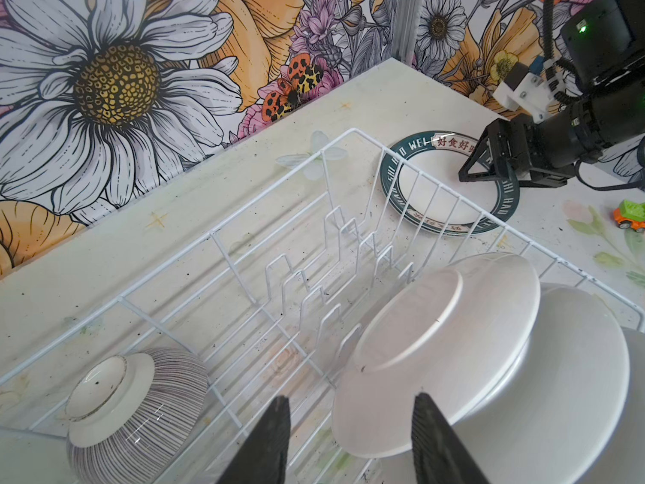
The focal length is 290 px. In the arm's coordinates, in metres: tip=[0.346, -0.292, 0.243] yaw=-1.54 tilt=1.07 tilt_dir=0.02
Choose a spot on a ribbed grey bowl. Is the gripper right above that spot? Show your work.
Ribbed grey bowl: pixel (118, 464)
Going straight down, the gripper lands at: (348, 438)
Error right in the picture ≈ -0.171 m
Error up in the picture ≈ -0.011 m
Picture right, in the arm's axes = (cos(yaw), sin(yaw)) = (cos(-1.54), sin(-1.54)) = (0.031, -1.000)
Picture up, in the arm's axes = (-sin(yaw), cos(yaw)) = (1.000, 0.031)
Move = error right × picture right + error up × picture up = -0.171 × (0.031, -1.000) + (-0.011) × (1.000, 0.031) = (-0.016, 0.171) m
New position = tip + move = (0.346, -0.292) + (-0.016, 0.171) = (0.330, -0.121) m
Length of the move = √((-0.016)² + 0.171²) = 0.172 m
Lined up (within 0.02 m)? 0.172 ≥ 0.02, so no
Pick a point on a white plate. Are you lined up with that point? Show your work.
White plate: pixel (535, 438)
Going straight down, the gripper lands at: (348, 438)
Error right in the picture ≈ 0.095 m
Error up in the picture ≈ -0.004 m
Picture right, in the arm's axes = (cos(yaw), sin(yaw)) = (cos(-1.54), sin(-1.54)) = (0.031, -1.000)
Picture up, in the arm's axes = (-sin(yaw), cos(yaw)) = (1.000, 0.031)
Move = error right × picture right + error up × picture up = 0.095 × (0.031, -1.000) + (-0.004) × (1.000, 0.031) = (-0.001, -0.095) m
New position = tip + move = (0.346, -0.292) + (-0.001, -0.095) = (0.345, -0.387) m
Length of the move = √((-0.001)² + (-0.095)²) = 0.095 m
Lined up (within 0.02 m)? 0.095 ≥ 0.02, so no
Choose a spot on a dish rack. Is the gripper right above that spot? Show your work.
Dish rack: pixel (290, 283)
Going straight down, the gripper lands at: (348, 438)
Error right in the picture ≈ -0.072 m
Error up in the picture ≈ 0.164 m
Picture right, in the arm's axes = (cos(yaw), sin(yaw)) = (cos(-1.54), sin(-1.54)) = (0.031, -1.000)
Picture up, in the arm's axes = (-sin(yaw), cos(yaw)) = (1.000, 0.031)
Move = error right × picture right + error up × picture up = -0.072 × (0.031, -1.000) + 0.164 × (1.000, 0.031) = (0.162, 0.077) m
New position = tip + move = (0.346, -0.292) + (0.162, 0.077) = (0.508, -0.215) m
Length of the move = √(0.162² + 0.077²) = 0.179 m
Lined up (within 0.02 m)? 0.179 ≥ 0.02, so no
